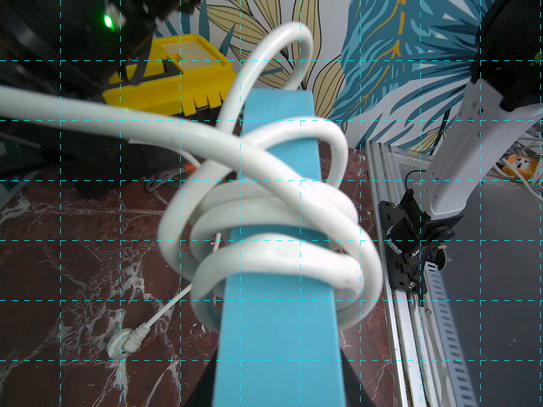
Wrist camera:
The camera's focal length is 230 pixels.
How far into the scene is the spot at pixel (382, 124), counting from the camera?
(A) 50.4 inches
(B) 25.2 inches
B
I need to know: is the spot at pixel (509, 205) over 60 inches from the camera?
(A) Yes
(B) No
B
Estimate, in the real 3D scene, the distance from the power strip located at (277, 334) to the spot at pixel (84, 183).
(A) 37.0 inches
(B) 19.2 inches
B
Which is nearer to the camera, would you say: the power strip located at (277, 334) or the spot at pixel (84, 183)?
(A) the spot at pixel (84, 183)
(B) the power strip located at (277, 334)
B
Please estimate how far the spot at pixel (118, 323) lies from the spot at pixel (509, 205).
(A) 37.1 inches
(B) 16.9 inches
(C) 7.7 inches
A
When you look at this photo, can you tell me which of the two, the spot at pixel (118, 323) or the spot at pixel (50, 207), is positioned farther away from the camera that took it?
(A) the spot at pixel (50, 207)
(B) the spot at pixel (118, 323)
A
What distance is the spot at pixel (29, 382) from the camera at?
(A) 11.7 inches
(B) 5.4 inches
A
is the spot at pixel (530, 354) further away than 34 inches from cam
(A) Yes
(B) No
B
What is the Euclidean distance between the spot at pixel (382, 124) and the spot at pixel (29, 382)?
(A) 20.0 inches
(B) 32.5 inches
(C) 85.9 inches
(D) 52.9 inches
B
